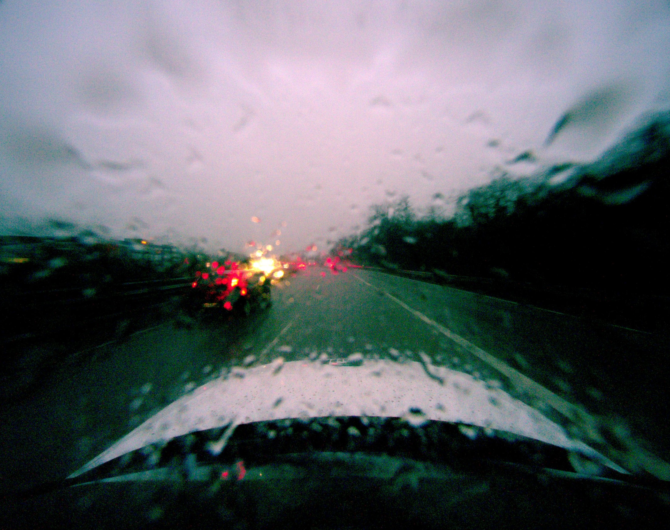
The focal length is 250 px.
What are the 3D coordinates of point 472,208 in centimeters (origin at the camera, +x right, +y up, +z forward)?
(2474, 1011, 4662)

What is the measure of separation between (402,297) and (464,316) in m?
3.76

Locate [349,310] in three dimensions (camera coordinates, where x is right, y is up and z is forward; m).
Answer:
(0.33, -1.52, 8.19)

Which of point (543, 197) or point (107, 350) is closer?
point (107, 350)

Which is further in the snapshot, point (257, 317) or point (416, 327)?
point (257, 317)

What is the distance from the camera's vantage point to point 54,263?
2326cm

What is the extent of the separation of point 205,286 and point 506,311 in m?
8.68

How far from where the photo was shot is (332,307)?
903 centimetres

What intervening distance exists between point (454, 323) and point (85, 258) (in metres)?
33.8

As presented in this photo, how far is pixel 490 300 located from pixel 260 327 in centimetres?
927

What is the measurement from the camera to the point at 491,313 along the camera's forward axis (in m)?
7.59

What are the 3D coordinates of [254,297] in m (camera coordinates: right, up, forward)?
(-2.95, -1.17, 8.71)

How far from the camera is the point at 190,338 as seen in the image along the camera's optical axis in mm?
5536

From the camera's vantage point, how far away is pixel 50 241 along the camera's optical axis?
2277 cm

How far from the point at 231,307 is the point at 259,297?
2.31 m

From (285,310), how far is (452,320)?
17.4 feet

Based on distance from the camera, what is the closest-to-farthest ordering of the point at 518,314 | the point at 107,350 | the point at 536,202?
the point at 107,350 → the point at 518,314 → the point at 536,202

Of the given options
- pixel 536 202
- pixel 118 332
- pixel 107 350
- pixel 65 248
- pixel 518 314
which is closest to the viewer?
pixel 107 350

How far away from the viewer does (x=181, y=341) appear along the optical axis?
5.55 meters

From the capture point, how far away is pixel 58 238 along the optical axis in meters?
23.3

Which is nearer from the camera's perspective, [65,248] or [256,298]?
[256,298]

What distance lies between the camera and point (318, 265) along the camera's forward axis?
73.9m

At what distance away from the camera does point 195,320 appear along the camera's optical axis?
5678 mm
